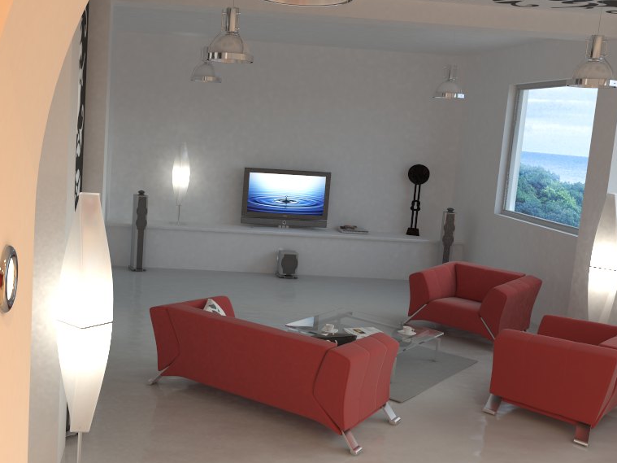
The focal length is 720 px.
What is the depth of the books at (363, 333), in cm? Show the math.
Edges: (347, 333), (383, 332)
Physical size: about 33.9 cm
Size in the image = sqrt((383 - 347)^2 + (333 - 332)^2) = 36 px
Distance from the camera = focal length * physical size / size in the image = 720 * 33.9 / 36 = 678.0 cm
